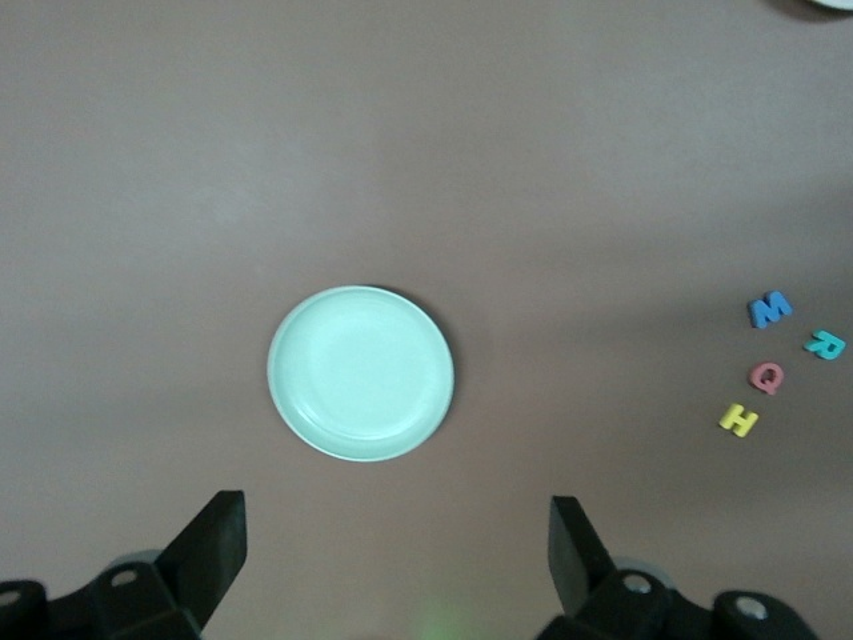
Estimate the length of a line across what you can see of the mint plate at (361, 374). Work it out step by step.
Physical span ≈ 20.2 cm
Edge pixels: (267, 374), (453, 374)
Apparent span = 453 − 267 = 186 px
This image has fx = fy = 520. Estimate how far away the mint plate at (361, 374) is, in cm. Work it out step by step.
Distance = focal length × physical span / apparent span = 520 × 20.2 / 186 = 56.5 cm
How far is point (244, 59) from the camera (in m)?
0.516
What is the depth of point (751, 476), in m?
0.609
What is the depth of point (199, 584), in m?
0.122
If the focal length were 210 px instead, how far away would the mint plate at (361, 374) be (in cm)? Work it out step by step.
Distance = focal length × physical span / apparent span = 210 × 20.2 / 186 = 22.8 cm
